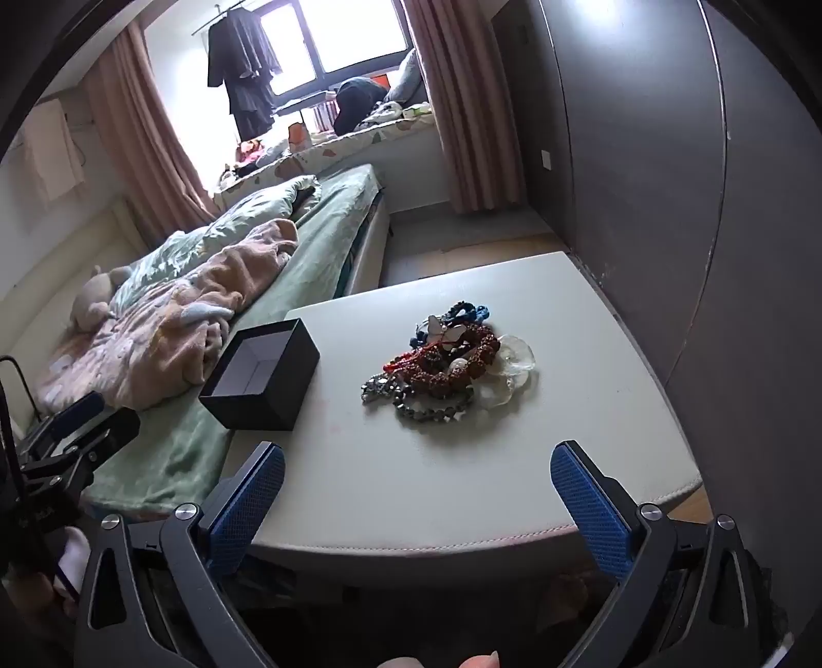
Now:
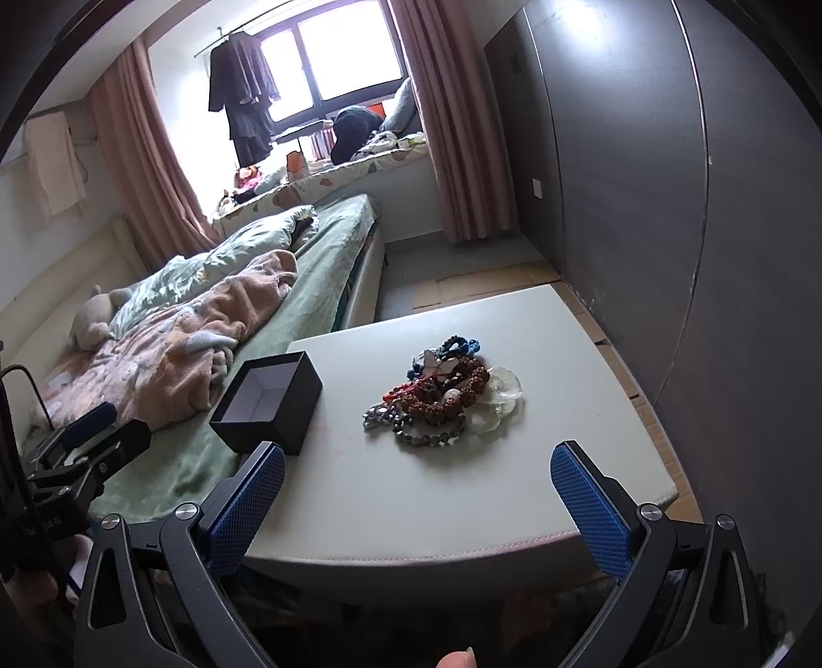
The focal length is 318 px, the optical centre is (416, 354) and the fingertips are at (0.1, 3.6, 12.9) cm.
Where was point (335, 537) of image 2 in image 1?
[331, 520]
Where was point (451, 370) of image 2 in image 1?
[458, 338]
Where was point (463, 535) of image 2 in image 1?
[469, 523]
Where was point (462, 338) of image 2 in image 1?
[470, 304]
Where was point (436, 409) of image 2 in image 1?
[441, 381]
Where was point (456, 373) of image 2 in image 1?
[463, 341]
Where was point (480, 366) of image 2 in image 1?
[490, 334]
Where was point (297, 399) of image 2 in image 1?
[290, 369]
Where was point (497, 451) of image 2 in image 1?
[507, 428]
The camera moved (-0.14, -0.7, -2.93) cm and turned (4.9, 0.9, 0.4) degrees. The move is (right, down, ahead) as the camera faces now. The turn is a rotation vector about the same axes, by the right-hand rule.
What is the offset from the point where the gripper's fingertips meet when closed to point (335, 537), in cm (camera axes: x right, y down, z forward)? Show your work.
In image 1: (331, 520)
Lens distortion: too large to triangulate
Depth ≈ 23.8 cm
Right of the camera ≈ -7.1 cm
Down from the camera ≈ 16.0 cm
From the fingertips = (right, down, depth) - fingertips = (-7.1, 16.0, 23.8) - (0.1, 3.6, 12.9) = (-7.2, 12.4, 10.9) cm
Between the fingers? no
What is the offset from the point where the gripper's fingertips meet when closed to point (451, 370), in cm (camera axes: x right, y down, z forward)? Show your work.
In image 1: (458, 338)
Lens distortion: small
With the camera's turn undone = (458, 338) rotated by (-4.9, -0.9, -0.4) degrees = (453, 365)
Disparity in y = 365 - 370 = -5 px, too small to triangulate
Depth ≈ 34.3 cm
Right of the camera = (x - centre x) × depth / focal length = (451 - 416) × 34.3 / 318 = 3.8 cm
Down from the camera = (y - centre y) × depth / focal length = (370 - 354) × 34.3 / 318 = 1.7 cm
From the fingertips = (right, down, depth) - fingertips = (3.8, 1.7, 34.3) - (0.1, 3.6, 12.9) = (3.7, -1.9, 21.4) cm
Between the fingers? no
